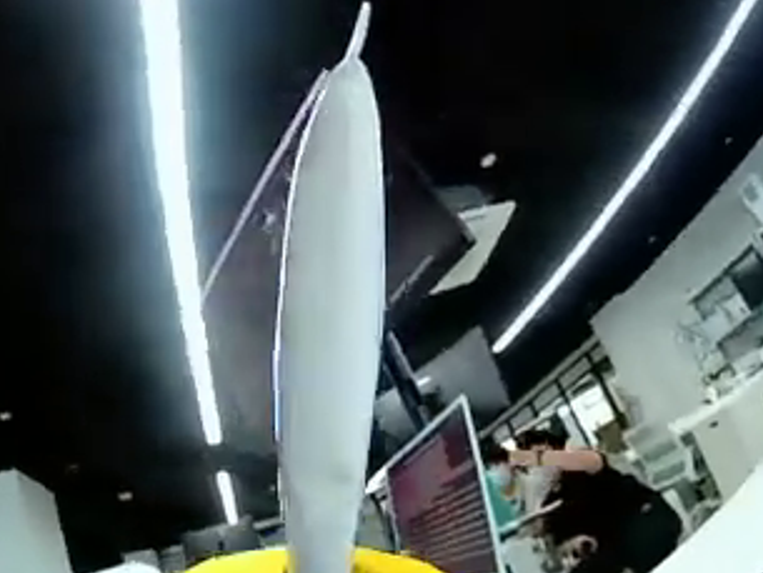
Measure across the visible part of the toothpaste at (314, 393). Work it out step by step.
True span ≈ 1.3 cm
Endpoints: (276, 392), (373, 397)
Apparent span = √((373 - 276)² + (397 - 392)²) = 97 px
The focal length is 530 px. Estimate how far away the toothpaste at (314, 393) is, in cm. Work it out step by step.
Depth = focal length × true span / apparent span = 530 × 1.3 / 97 = 7.1 cm
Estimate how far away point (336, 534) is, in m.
0.071
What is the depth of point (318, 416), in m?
0.067
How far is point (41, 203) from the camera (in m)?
2.350
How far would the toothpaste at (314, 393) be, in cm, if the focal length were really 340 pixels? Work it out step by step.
Depth = focal length × true span / apparent span = 340 × 1.3 / 97 = 4.6 cm
